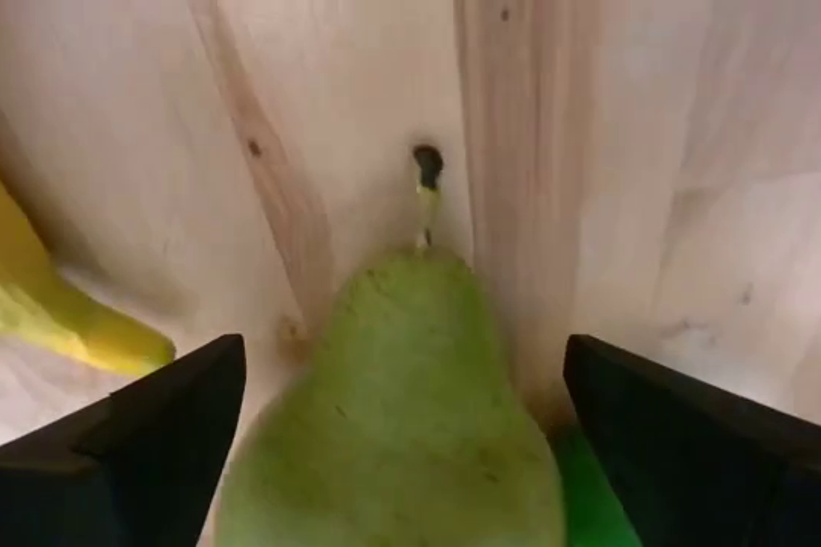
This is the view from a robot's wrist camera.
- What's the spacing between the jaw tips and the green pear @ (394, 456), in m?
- approx. 0.024 meters
